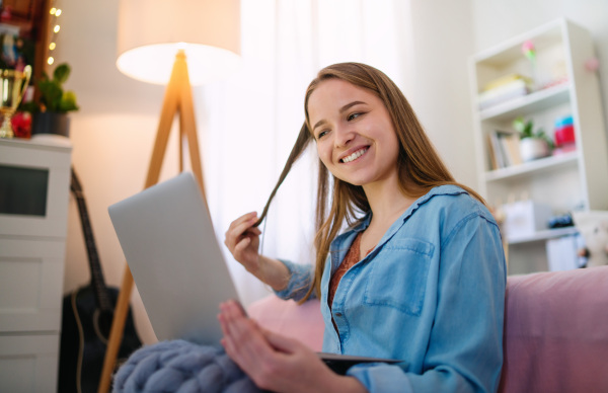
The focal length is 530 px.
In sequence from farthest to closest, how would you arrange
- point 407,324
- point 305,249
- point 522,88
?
1. point 522,88
2. point 305,249
3. point 407,324

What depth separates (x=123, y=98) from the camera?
2420 millimetres

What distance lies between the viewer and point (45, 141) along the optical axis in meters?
1.89

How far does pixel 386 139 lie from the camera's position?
1.01 metres

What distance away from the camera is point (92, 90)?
7.76 feet

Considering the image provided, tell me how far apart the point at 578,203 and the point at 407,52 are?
116 cm

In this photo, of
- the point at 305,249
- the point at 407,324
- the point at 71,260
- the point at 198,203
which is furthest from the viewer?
the point at 71,260

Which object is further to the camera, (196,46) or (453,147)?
(453,147)

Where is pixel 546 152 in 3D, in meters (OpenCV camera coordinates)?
(1.23, -0.22, 2.71)

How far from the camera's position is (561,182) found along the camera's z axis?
2799 mm

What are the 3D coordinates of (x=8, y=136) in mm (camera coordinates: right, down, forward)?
(-1045, -213, 1889)

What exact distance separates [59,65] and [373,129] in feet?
5.54

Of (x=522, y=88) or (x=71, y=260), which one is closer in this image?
(x=71, y=260)

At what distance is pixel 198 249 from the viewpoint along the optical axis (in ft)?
1.99

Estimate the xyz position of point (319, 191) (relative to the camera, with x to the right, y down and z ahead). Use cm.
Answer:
(4, -1, 127)

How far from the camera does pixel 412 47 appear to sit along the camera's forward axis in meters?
2.86

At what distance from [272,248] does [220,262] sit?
1690 millimetres

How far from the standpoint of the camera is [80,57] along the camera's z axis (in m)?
2.36

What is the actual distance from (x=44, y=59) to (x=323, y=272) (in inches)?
69.5

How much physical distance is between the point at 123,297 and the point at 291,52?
4.43ft

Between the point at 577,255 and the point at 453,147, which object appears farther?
the point at 453,147

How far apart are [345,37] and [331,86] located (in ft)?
5.43

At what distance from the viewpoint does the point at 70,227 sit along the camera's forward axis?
227 cm
